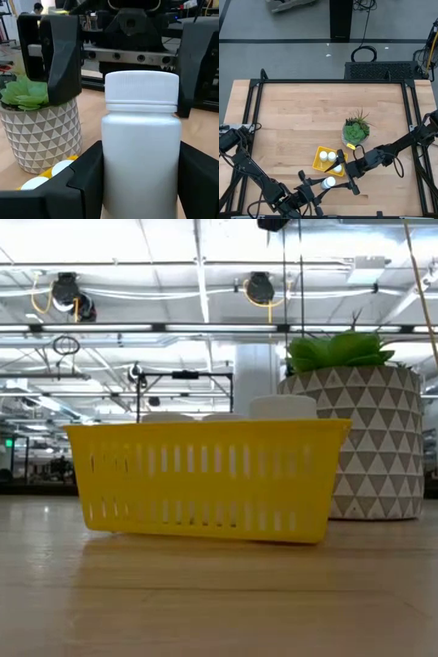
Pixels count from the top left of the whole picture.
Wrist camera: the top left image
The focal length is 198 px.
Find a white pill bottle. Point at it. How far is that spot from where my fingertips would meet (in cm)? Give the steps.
Where the fingertips would meet: at (135, 145), depth ~ 11.0 cm
White pill bottle: at (141, 140), depth ~ 8.0 cm
Forward = object depth - fingertip depth = 8.0 - 11.0 = -3.0 cm
Right of the fingertips ~ 0.0 cm
Down from the fingertips ~ -0.7 cm
Straight-line distance = sqrt(forward**2 + right**2 + down**2) = sqrt((-3.0)**2 + 0.0**2 + (-0.7)**2) = 3.1 cm
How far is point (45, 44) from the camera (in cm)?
15.1
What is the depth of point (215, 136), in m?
0.425
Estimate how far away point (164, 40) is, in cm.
16.8
